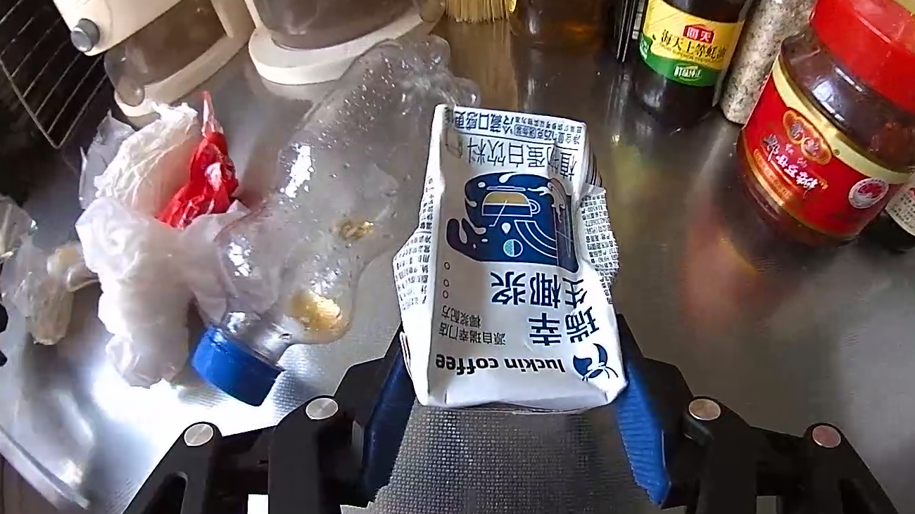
Query: In the camera's frame, what displacement brings the blue cap seen at x=235, y=367 to where the crushed white luckin coffee carton seen at x=509, y=266 is? Give left/right, up/down and forward/back. Report lengths in cm.
Result: 9 centimetres right; 4 centimetres up; 1 centimetre back.
Query: With the gripper fingers opening to 2.2 centimetres, is the crushed white luckin coffee carton seen at x=509, y=266 too wide to fit between them?
Result: Yes.
